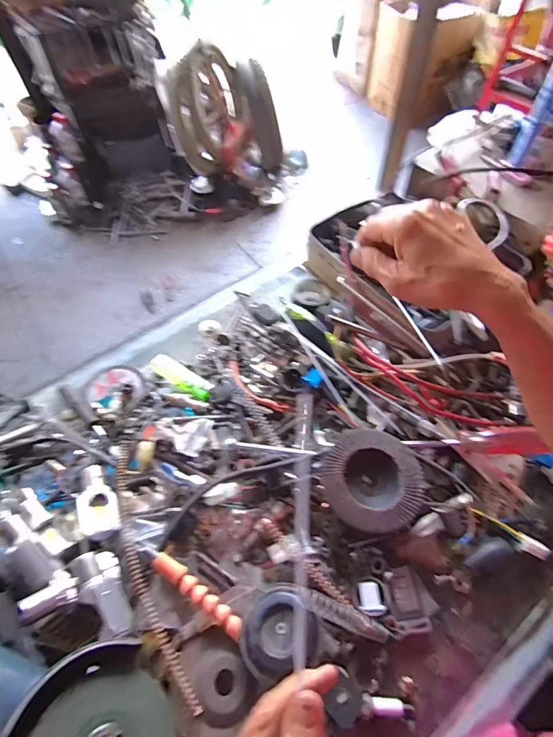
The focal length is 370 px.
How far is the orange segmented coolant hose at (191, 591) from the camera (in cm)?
32.5
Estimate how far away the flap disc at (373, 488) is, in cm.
36.7
